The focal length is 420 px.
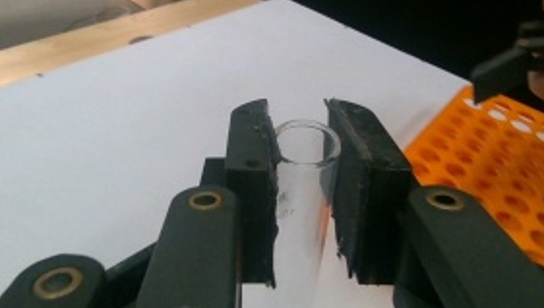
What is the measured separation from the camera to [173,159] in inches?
13.89

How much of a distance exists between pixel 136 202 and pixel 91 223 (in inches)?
1.36

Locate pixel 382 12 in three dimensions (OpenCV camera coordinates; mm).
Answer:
(319, -410, 1208)

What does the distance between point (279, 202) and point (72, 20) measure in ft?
6.882

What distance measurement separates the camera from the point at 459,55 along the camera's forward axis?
1096 mm

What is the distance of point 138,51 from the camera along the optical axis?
1.556 ft

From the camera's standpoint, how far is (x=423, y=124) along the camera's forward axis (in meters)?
0.451

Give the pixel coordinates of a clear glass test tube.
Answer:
(297, 188)

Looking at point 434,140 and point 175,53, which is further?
point 175,53

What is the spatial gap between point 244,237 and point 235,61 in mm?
427

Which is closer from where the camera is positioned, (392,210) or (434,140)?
(392,210)

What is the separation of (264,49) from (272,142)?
45.0cm

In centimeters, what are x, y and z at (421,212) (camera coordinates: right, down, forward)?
(2.5, 1.0, 7.2)

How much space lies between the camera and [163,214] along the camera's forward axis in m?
0.309

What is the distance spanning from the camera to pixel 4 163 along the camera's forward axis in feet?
1.042

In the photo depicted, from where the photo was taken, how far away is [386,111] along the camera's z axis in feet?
1.507

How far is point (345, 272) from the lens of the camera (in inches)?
11.75

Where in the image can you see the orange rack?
[523, 167]

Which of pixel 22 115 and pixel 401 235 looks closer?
pixel 401 235
